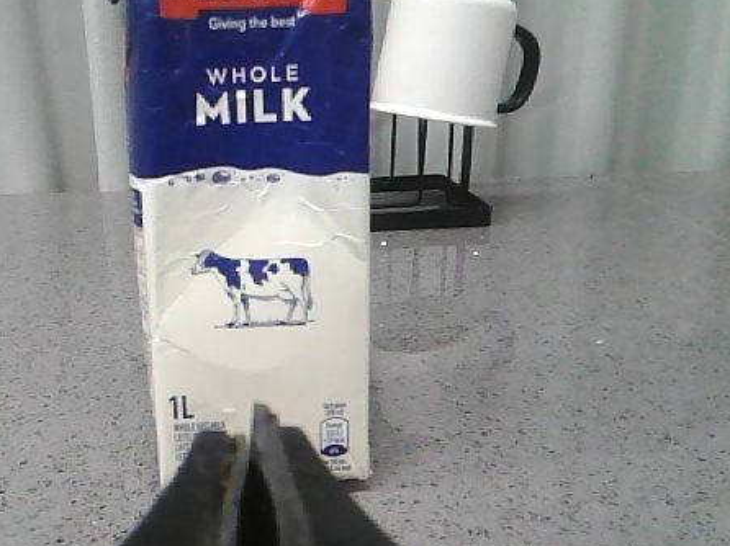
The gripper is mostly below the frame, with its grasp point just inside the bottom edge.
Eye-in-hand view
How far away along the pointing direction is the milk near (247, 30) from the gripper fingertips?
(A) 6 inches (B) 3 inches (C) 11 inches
A
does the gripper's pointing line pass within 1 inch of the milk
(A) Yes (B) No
B
